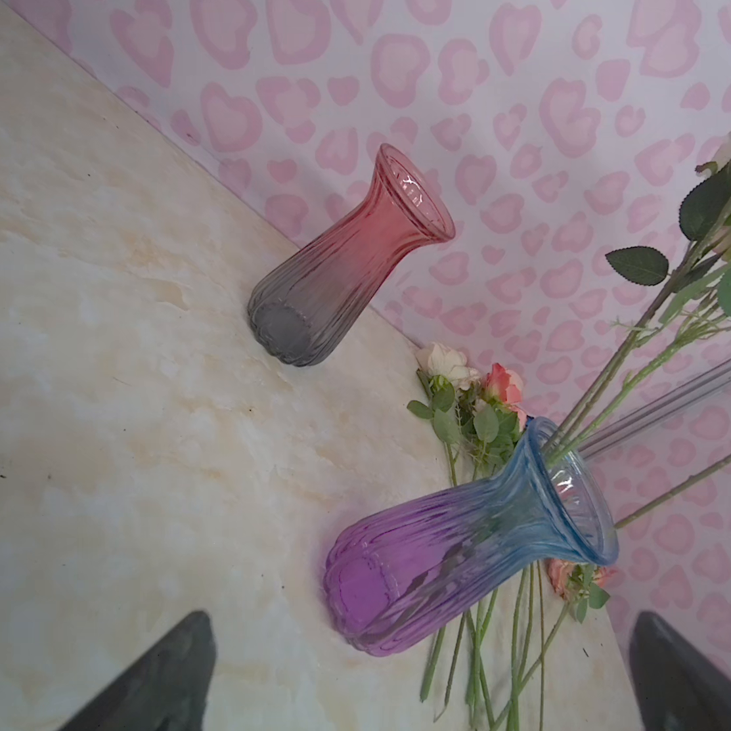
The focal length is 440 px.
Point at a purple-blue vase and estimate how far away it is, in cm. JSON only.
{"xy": [436, 551], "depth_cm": 32.6}
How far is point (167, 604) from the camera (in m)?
0.281
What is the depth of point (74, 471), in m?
0.279
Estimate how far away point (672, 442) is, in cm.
92.0
